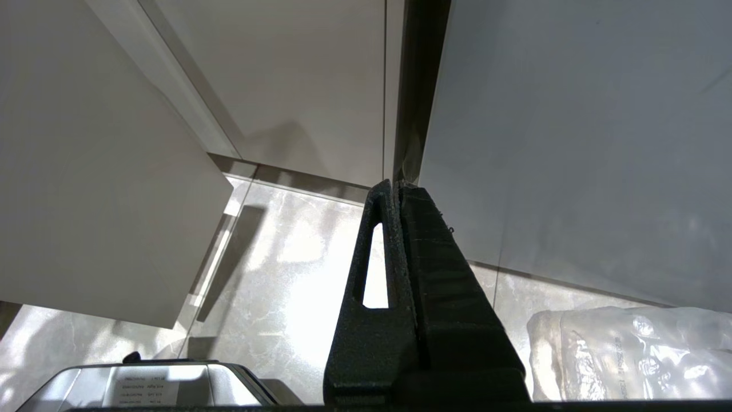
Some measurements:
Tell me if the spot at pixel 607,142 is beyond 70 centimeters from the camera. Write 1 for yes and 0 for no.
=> 0
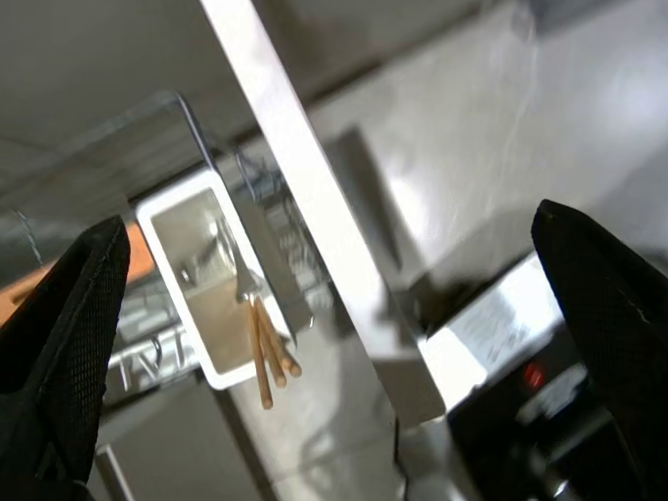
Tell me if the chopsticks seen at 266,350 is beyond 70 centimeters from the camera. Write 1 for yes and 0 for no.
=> 0
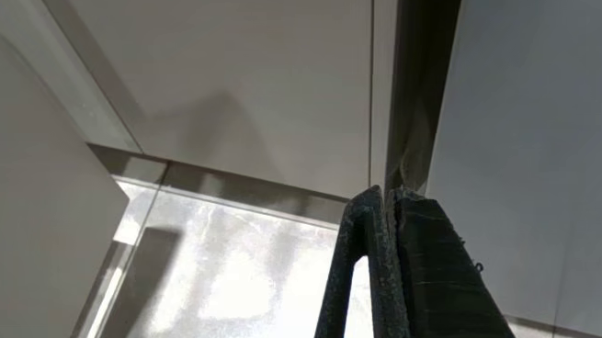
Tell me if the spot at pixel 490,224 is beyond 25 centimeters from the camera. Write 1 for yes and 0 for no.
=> 1
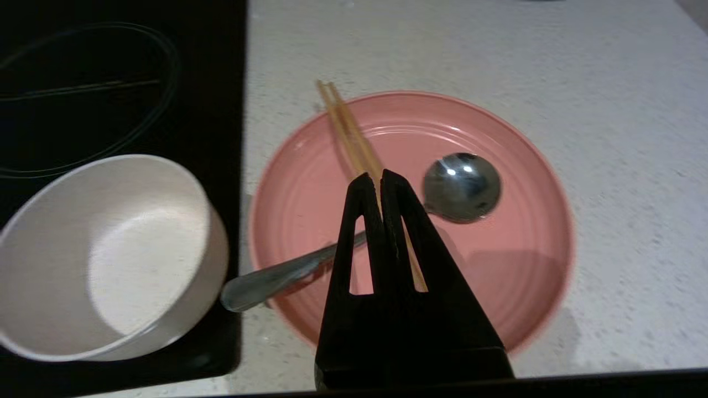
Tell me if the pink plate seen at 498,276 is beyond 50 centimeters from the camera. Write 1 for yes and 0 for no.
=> 0
